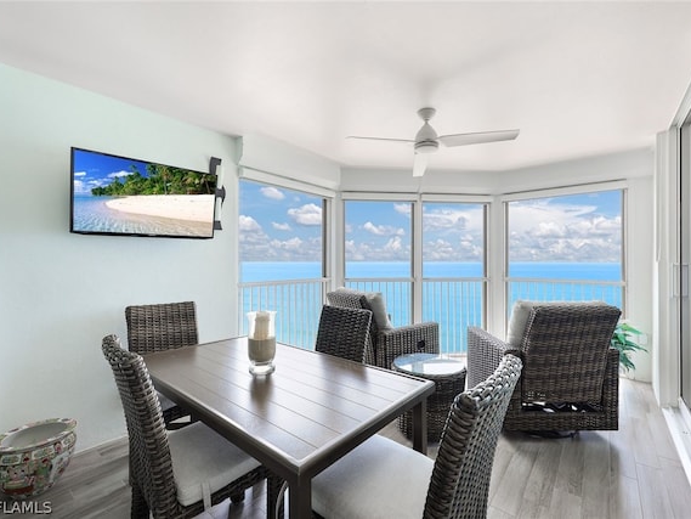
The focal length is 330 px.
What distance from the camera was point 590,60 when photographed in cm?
184

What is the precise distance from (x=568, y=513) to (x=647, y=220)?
10.7 ft

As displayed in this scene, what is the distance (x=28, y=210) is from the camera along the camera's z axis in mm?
2102

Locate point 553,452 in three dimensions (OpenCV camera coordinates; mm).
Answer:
(1401, 1299, 2170)

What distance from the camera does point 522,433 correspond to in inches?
96.2

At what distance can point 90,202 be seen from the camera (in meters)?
2.22

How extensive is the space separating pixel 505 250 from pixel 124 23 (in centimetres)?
451

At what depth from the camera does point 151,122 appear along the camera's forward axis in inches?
104

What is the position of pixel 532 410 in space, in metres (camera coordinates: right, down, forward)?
(1.33, 1.07, 2.29)

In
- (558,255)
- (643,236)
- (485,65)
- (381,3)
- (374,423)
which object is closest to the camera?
(374,423)

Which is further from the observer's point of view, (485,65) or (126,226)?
(126,226)

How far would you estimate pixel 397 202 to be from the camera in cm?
455

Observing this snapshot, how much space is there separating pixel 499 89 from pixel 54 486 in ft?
12.0

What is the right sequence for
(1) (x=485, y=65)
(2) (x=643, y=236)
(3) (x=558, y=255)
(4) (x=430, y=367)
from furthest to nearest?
(3) (x=558, y=255) > (2) (x=643, y=236) > (4) (x=430, y=367) > (1) (x=485, y=65)

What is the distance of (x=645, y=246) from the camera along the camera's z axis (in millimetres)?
3477

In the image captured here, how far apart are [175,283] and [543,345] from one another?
2825mm

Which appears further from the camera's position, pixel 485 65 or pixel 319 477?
pixel 485 65

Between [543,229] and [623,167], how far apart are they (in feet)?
3.60

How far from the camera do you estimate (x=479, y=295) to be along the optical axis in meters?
4.67

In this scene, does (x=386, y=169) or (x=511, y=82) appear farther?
(x=386, y=169)

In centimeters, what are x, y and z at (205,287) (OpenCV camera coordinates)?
(-125, 25, 300)

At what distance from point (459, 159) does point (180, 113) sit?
2.97 metres

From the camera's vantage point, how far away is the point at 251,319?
5.34 ft
